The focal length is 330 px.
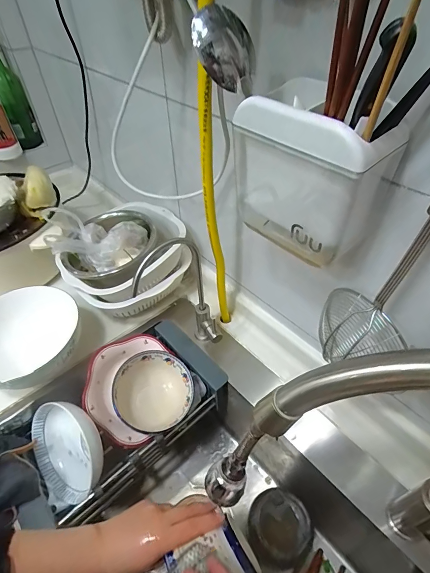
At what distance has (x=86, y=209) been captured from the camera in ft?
3.304

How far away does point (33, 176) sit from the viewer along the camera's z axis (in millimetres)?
720

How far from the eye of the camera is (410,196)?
1.107 feet

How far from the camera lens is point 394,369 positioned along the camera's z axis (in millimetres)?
193

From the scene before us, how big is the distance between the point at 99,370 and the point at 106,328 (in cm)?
10.1

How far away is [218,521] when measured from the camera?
412 mm

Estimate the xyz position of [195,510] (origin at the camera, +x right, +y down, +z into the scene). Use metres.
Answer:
(-0.025, 0.284, 0.418)

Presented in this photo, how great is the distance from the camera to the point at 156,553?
37.9 centimetres

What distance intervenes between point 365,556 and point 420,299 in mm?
466

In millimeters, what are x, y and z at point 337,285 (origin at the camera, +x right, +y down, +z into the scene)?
(170, -1, 458)

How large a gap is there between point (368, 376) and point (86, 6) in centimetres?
72.5

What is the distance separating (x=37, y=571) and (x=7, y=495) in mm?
152

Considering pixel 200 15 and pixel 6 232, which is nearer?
pixel 200 15

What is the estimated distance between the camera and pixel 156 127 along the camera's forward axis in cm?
92.1

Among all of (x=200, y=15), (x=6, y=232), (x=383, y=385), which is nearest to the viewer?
(x=383, y=385)

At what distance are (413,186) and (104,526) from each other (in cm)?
50.9

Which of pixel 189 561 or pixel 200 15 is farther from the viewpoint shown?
pixel 189 561

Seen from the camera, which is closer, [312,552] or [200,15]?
[200,15]

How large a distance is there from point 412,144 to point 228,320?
1.518 ft

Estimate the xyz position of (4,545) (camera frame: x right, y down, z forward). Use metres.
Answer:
(-0.212, 0.260, 0.331)

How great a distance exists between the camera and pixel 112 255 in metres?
0.633

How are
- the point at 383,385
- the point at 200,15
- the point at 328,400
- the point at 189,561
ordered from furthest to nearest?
the point at 189,561
the point at 200,15
the point at 328,400
the point at 383,385

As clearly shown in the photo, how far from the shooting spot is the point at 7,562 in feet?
1.075
